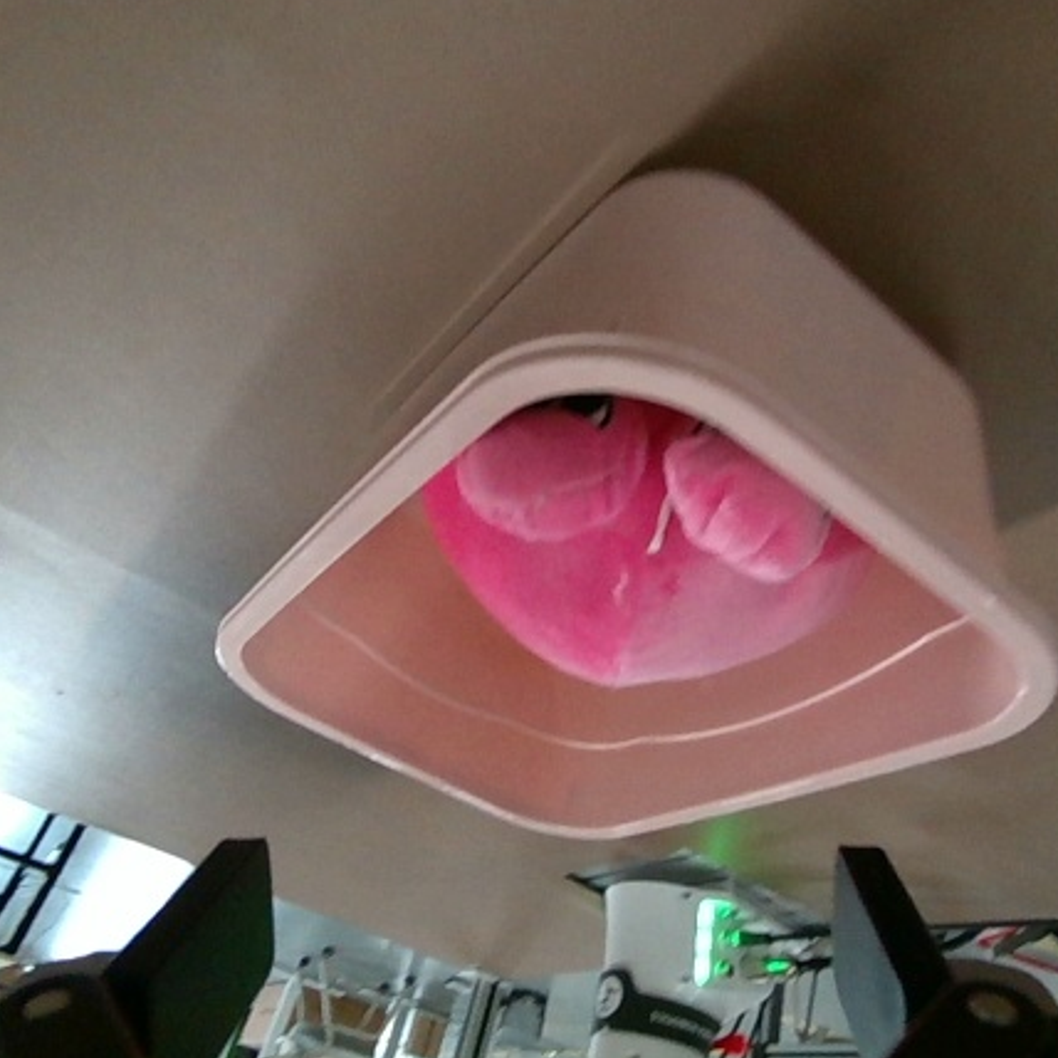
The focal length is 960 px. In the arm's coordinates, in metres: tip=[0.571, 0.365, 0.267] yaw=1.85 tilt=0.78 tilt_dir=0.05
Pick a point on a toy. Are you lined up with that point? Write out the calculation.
Toy: pixel (616, 532)
Going straight down, the gripper lands at: (751, 113)
Gap right in the picture ≈ -0.026 m
Gap up in the picture ≈ -0.110 m
Picture right, in the arm's axes = (cos(yaw), sin(yaw)) = (cos(1.85), sin(1.85)) = (-0.276, 0.961)
Picture up, in the arm's axes = (-sin(yaw), cos(yaw)) = (-0.961, -0.276)
Move = gap right × picture right + gap up × picture up = -0.026 × (-0.276, 0.961) + (-0.110) × (-0.961, -0.276) = (0.113, 0.005) m
New position = tip + move = (0.571, 0.365) + (0.113, 0.005) = (0.684, 0.370) m
Length of the move = √(0.113² + 0.005²) = 0.113 m
Lined up (within 0.02 m)? 0.113 ≥ 0.02, so no
